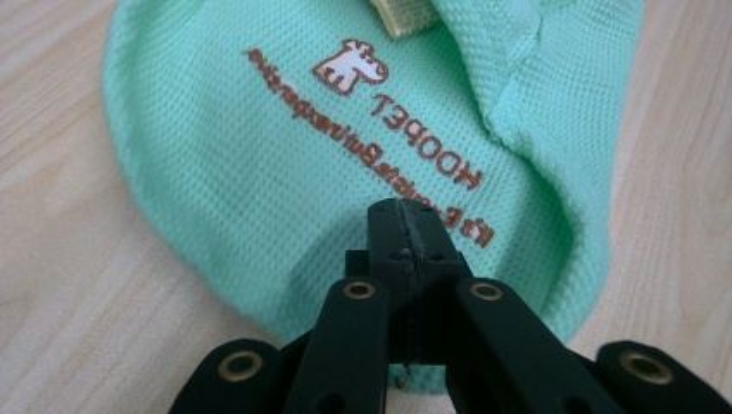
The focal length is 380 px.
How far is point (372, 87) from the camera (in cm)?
12.9
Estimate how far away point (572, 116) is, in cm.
13.7
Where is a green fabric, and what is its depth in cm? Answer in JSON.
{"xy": [254, 190], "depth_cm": 9.3}
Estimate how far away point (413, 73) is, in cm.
13.2
